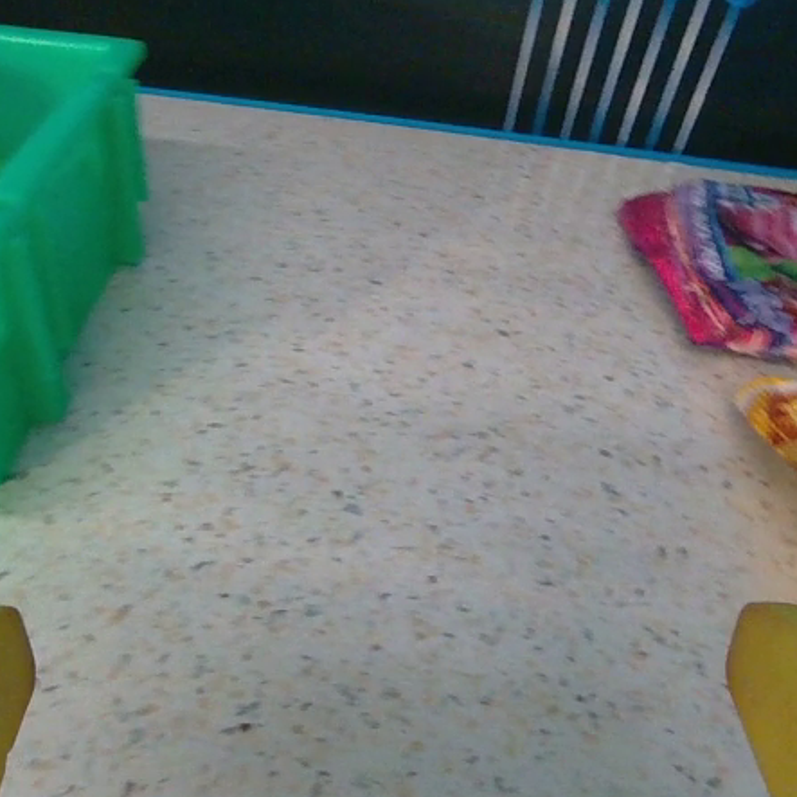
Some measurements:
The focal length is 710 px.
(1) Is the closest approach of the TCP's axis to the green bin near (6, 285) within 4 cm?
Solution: nope
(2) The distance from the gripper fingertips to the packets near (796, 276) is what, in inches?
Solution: ~10.2 in
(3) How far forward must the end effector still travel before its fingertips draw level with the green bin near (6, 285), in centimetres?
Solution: ~10.2 cm
